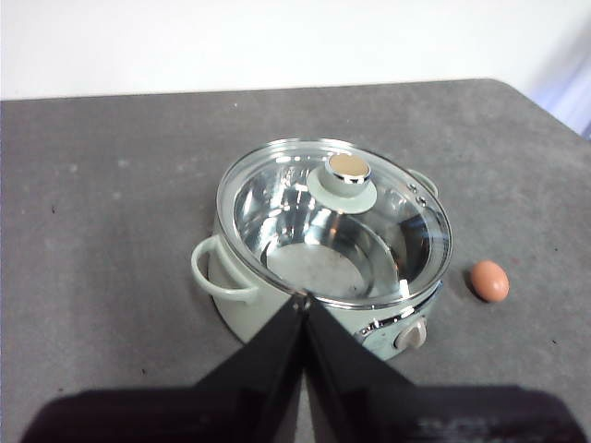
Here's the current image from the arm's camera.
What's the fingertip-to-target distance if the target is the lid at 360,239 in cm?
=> 38.6 centimeters.
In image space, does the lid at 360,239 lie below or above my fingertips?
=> Above.
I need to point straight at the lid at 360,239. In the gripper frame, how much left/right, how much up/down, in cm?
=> Right: 7.1 centimeters, then down: 12.7 centimeters.
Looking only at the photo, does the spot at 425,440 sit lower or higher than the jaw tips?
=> Lower.
